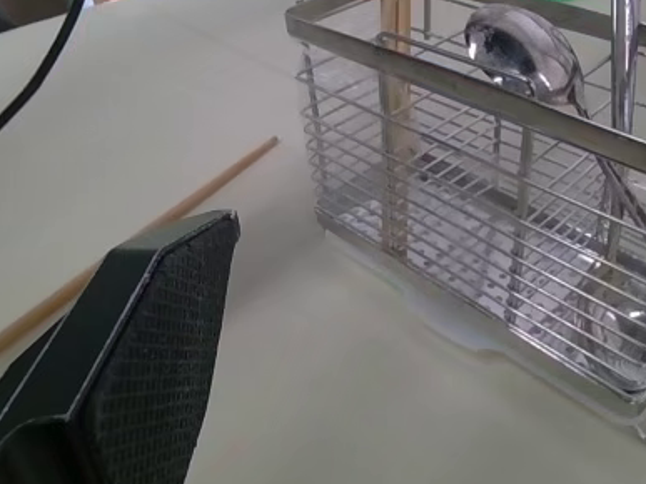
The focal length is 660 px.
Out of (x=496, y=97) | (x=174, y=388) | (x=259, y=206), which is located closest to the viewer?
(x=174, y=388)

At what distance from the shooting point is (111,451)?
0.209 feet

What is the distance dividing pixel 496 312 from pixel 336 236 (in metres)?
0.11

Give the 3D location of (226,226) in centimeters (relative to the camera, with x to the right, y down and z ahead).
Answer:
(-1.4, -0.3, 10.1)

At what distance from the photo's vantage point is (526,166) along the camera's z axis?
24.7cm

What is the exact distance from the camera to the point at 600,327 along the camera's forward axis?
0.909 feet

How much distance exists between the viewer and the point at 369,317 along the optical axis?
1.162 ft

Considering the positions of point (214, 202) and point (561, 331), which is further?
point (214, 202)

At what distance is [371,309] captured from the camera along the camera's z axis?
0.36 m

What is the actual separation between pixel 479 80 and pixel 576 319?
11.7 centimetres

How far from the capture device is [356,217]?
1.222 ft

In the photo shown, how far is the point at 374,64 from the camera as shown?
0.917 feet

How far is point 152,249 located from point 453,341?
27.1cm

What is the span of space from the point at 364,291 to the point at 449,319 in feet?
0.17

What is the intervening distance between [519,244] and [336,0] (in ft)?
0.47

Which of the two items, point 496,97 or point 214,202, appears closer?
point 496,97

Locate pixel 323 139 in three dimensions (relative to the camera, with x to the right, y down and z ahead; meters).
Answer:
(0.000, -0.053, 0.340)

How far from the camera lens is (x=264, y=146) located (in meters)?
0.49

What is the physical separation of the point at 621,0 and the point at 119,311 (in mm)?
254

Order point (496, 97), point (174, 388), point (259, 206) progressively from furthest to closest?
point (259, 206)
point (496, 97)
point (174, 388)

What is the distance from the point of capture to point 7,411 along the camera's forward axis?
60mm

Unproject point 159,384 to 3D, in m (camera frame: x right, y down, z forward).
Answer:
(-0.017, 0.015, 0.073)
